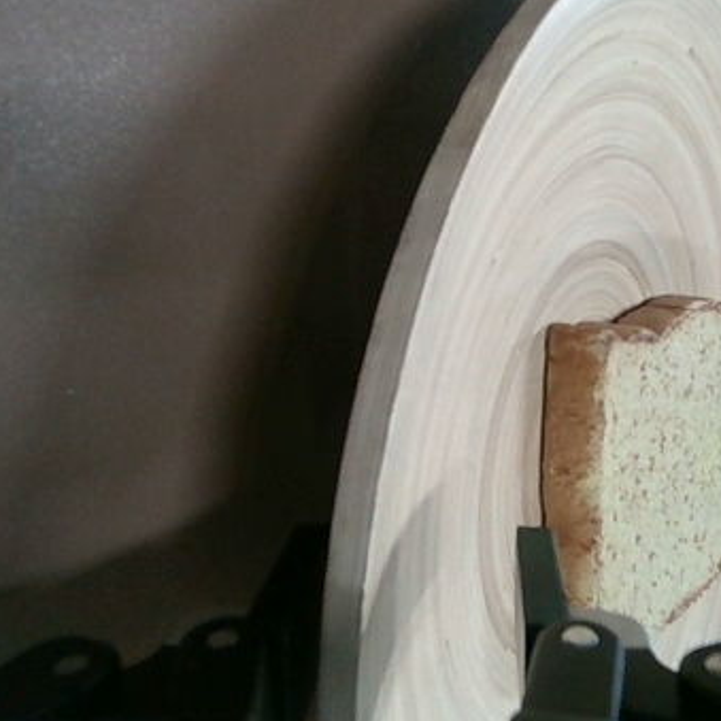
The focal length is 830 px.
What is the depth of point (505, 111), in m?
0.152
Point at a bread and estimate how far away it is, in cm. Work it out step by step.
Location: (683, 451)
Edge pixels: (654, 298), (654, 632)
Apparent size = 632 - 298 = 334 px
Real size ≈ 11.3 cm
Distance from the camera = focal length * real size / apparent size = 830 * 11.3 / 334 = 28.1 cm
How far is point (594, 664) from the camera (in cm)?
11.0
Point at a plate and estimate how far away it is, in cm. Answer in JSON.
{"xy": [594, 156], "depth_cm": 23.5}
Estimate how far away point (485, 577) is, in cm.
21.7
